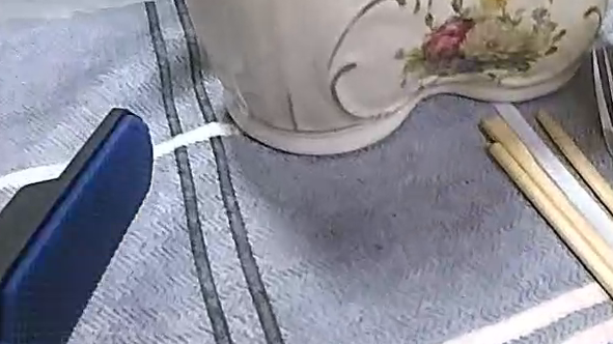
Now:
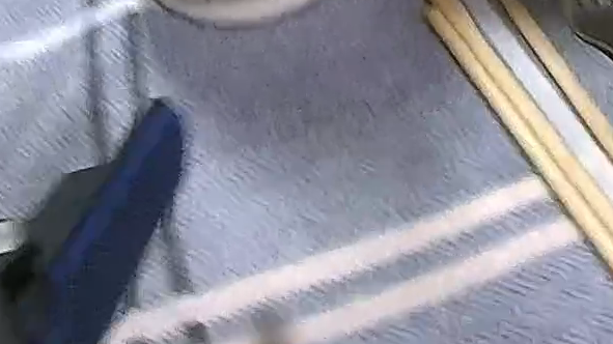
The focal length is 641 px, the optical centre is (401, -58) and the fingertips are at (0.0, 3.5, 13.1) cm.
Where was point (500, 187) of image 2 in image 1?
[564, 291]
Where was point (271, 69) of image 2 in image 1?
[354, 194]
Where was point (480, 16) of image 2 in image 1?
[535, 149]
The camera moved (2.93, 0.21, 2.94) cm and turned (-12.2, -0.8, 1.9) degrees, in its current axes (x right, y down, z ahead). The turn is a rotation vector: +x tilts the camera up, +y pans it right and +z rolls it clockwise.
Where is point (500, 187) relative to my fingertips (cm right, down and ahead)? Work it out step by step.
Match in image 1: (564, 291)
Lens distortion: too large to triangulate
Depth ≈ 16.0 cm
Right of the camera ≈ 2.6 cm
Down from the camera ≈ 6.5 cm
From the fingertips = (right, down, depth) - fingertips = (2.6, 6.5, 16.0) - (0.0, 3.5, 13.1) = (2.6, 3.0, 2.9) cm
Is that point where the fingertips would close? no
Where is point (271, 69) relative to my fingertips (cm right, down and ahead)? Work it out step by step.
Match in image 1: (354, 194)
Lens distortion: significant, but it mostly cancels in the depth
With the camera's turn undone = (354, 194) rotated by (12.2, 0.8, -1.9) degrees = (371, 48)
Parallax in x = 371 - 271 = 100 px
Pixels from centre = 371 - 401 = -30 px
Depth = (focal length × move right - pixels from centre × move ahead) / parallax = (641 × 2.93 - (-30) × 2.94) / 100 = (1878.13 - (-88.2)) / 100 = 1966.33 / 100 = 19.7 cm
Right of the camera ≈ -4.1 cm
Down from the camera ≈ 4.1 cm
From the fingertips = (right, down, depth) - fingertips = (-4.1, 4.1, 19.7) - (0.0, 3.5, 13.1) = (-4.1, 0.6, 6.6) cm
Is that point where the fingertips would close? no
